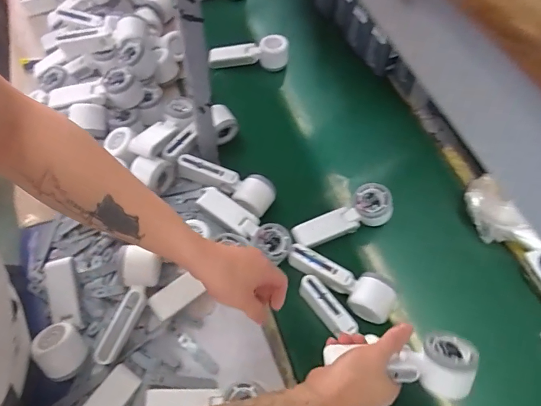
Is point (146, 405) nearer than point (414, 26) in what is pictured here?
No

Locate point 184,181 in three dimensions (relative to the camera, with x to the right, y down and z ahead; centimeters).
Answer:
(-14.8, -3.7, 71.8)

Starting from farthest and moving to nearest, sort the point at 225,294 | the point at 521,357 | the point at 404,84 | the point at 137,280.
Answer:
the point at 404,84 > the point at 521,357 > the point at 137,280 > the point at 225,294

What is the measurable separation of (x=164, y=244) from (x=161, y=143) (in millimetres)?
314

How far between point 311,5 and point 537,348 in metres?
0.840

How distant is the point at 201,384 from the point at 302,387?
18.0 cm

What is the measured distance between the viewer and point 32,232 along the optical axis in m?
0.684

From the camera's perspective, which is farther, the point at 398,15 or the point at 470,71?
the point at 398,15

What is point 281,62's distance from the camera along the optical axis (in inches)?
34.29

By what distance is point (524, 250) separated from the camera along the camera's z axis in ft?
2.232

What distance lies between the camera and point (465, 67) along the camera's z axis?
12.4cm

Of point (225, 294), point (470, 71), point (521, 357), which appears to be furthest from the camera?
point (521, 357)

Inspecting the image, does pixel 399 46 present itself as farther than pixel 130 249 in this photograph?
No

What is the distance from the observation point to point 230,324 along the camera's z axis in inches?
24.09

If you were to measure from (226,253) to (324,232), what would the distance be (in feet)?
0.873

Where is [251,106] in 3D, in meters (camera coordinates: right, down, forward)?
(-0.047, -0.235, 1.036)

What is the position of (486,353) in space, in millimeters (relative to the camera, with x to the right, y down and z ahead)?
(396, 277, 801)

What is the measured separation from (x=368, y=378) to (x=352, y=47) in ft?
2.267

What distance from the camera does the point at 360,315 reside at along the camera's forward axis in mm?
621

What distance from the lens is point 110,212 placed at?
16.67 inches

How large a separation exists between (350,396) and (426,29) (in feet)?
1.304

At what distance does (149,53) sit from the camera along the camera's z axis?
78.7 centimetres

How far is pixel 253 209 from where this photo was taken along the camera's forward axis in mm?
678
